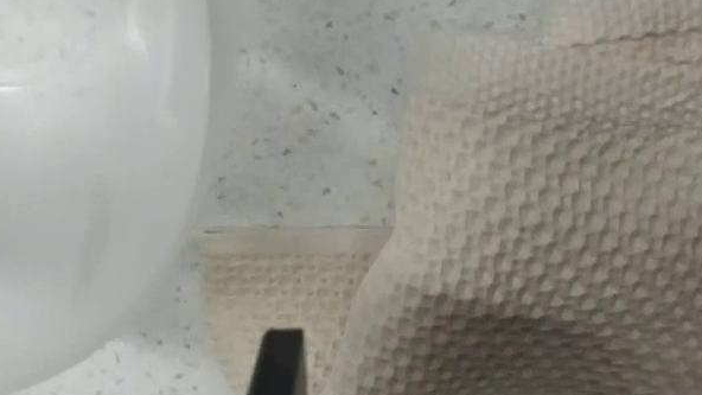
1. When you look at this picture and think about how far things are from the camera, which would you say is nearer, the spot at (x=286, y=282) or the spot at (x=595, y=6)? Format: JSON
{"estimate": "spot at (x=595, y=6)"}
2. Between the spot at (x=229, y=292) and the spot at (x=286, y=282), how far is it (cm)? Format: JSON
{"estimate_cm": 1.9}
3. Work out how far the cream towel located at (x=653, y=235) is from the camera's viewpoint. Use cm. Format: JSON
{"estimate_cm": 18.7}
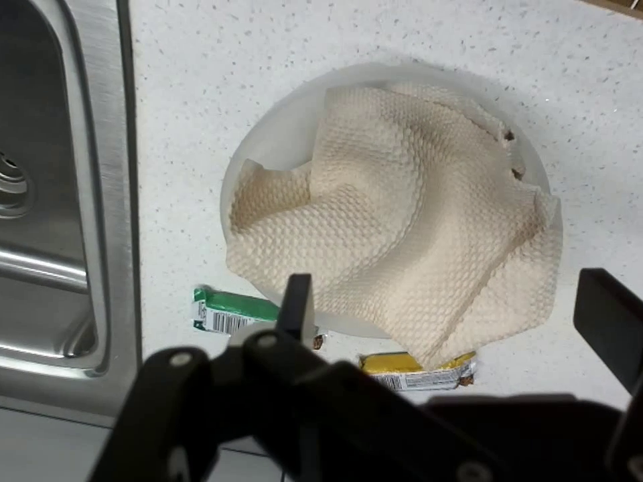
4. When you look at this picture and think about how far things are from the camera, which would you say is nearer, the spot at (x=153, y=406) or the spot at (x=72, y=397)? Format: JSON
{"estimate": "spot at (x=153, y=406)"}
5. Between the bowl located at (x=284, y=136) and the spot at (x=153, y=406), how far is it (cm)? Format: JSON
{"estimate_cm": 25.1}
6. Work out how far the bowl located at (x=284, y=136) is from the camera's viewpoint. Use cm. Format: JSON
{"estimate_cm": 32.5}
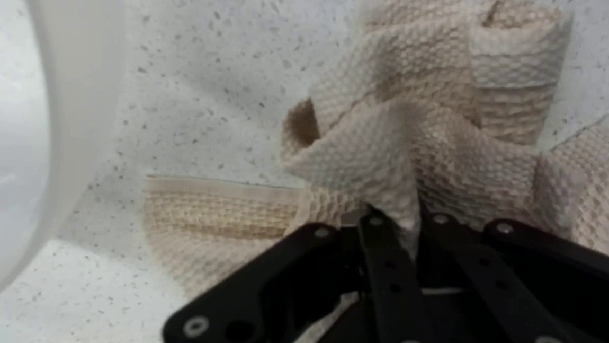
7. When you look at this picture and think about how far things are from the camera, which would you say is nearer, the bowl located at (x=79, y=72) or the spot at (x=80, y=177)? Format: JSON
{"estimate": "bowl located at (x=79, y=72)"}
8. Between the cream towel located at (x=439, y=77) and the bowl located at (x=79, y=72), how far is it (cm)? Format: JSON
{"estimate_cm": 15.0}
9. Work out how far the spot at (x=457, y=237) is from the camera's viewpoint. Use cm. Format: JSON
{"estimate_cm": 11.7}
